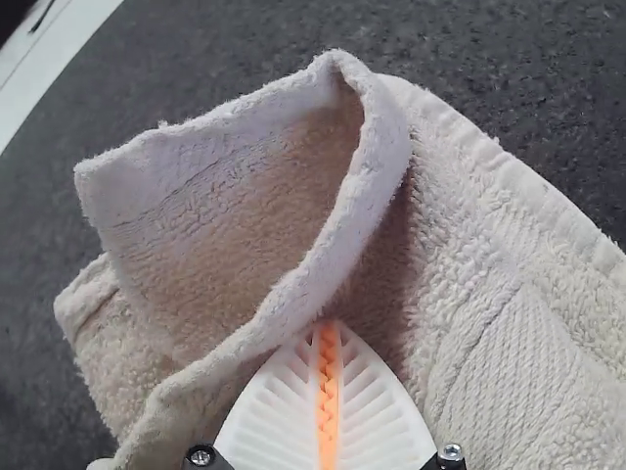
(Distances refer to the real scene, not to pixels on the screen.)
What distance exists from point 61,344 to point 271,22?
0.18 metres

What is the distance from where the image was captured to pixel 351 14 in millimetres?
211

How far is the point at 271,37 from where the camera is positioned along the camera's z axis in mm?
230

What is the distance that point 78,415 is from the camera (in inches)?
7.41

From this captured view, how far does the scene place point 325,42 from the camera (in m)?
0.21

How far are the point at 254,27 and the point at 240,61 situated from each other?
0.02m

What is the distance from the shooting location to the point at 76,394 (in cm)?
19.4

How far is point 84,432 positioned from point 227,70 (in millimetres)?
171

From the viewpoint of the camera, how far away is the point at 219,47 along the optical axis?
0.25m

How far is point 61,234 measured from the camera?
246mm

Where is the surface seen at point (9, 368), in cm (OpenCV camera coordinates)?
(-16.2, 6.4, 22.9)

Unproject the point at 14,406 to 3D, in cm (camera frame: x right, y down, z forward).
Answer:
(-15.3, 8.0, 21.5)

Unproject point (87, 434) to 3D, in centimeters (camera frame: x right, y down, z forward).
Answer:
(-9.2, 7.4, 18.2)

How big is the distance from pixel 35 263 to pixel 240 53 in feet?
0.50

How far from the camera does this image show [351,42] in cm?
20.2

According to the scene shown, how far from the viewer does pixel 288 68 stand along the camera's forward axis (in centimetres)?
21.3

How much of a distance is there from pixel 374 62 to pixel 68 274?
165 mm
